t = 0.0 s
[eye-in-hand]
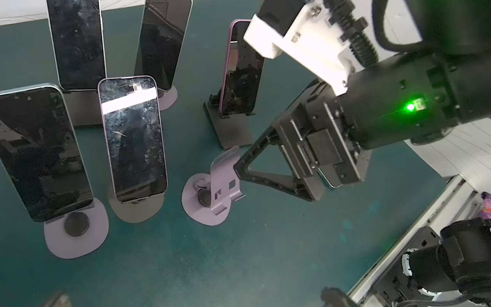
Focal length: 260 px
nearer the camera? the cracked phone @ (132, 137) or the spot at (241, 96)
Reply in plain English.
Checking the cracked phone @ (132, 137) against the spot at (241, 96), the one with less depth is the cracked phone @ (132, 137).
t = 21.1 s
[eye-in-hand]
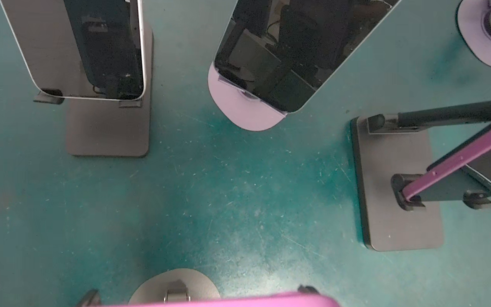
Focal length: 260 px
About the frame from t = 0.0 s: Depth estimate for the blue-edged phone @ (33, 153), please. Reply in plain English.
The blue-edged phone @ (33, 153) appears at a camera distance of 22.4 cm.
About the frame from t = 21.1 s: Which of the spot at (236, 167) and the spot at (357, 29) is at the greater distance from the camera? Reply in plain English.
When the spot at (236, 167) and the spot at (357, 29) are compared by camera distance, the farther is the spot at (236, 167).
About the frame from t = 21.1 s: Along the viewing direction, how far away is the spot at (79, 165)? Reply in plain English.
The z-distance from the camera to the spot at (79, 165) is 19.9 cm.
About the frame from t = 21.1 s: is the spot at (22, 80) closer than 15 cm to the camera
no
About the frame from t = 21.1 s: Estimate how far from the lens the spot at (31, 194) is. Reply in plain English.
The spot at (31, 194) has a depth from the camera of 18.5 cm.
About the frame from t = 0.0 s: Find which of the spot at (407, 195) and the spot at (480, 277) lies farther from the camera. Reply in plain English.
From the camera's viewpoint, the farther of the spot at (407, 195) and the spot at (480, 277) is the spot at (407, 195).
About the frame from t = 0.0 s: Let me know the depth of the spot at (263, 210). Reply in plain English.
The spot at (263, 210) lies at roughly 46.0 cm from the camera.
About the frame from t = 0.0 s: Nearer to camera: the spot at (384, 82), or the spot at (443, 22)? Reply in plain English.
Depth-wise, of the spot at (384, 82) and the spot at (443, 22), the nearer is the spot at (443, 22).
